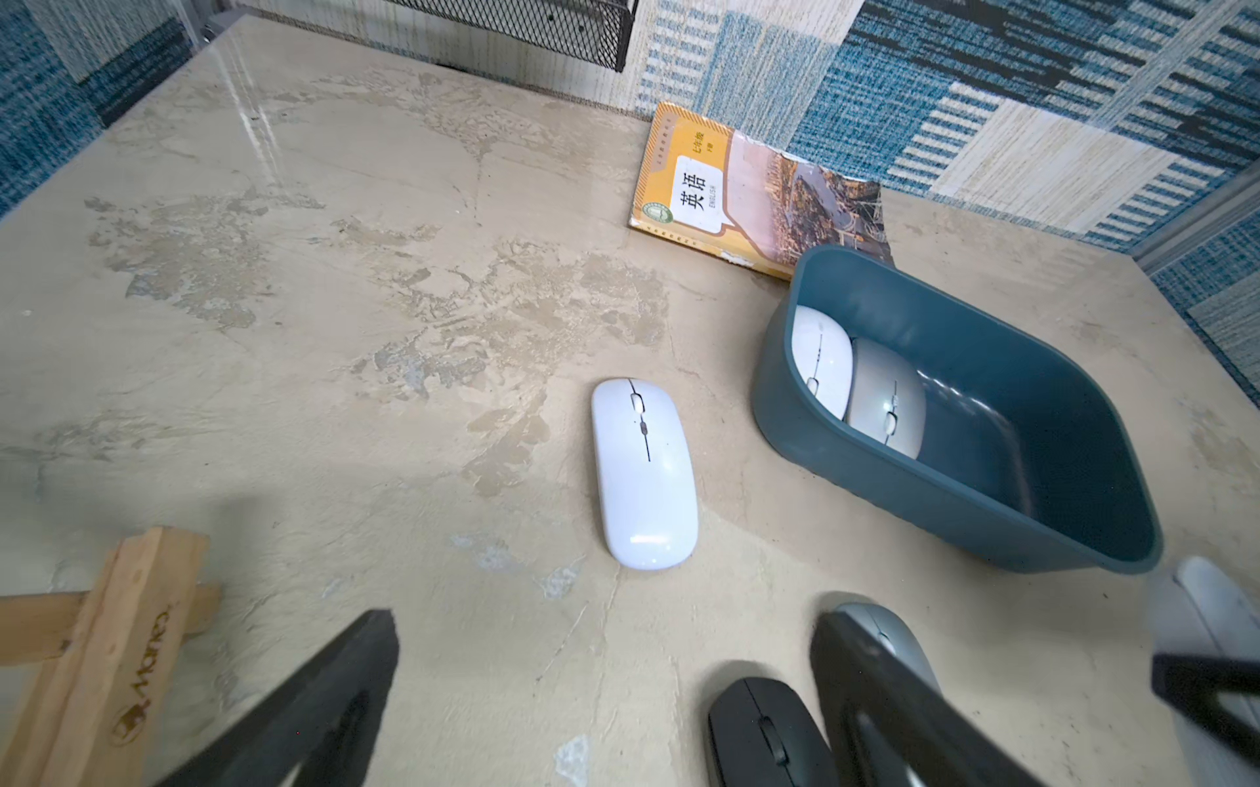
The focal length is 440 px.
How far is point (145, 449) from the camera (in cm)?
21.6
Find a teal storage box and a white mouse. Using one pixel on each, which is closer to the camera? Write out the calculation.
Teal storage box: at (1021, 482), depth ≈ 33.7 cm
White mouse: at (650, 509), depth ≈ 23.4 cm
Comparison: 23.4 < 33.7
Closer to the camera: white mouse
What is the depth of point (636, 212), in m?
0.377
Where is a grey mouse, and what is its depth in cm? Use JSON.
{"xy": [886, 414], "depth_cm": 30.9}
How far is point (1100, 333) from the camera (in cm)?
47.8
